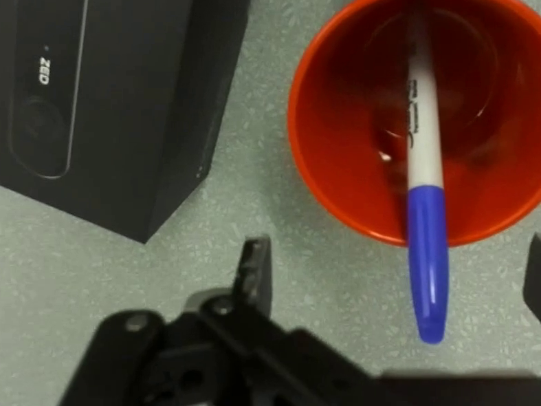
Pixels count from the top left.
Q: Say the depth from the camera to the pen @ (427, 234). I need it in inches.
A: 6.3 inches, roughly.
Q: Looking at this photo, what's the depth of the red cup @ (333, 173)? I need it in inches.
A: Its depth is about 7.3 inches.
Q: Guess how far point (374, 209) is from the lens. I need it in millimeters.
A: 186 millimeters, roughly.
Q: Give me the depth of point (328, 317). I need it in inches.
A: 12.1 inches.
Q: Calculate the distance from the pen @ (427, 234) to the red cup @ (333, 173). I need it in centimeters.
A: Just about 4.2 centimeters.
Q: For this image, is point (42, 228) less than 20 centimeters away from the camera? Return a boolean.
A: False
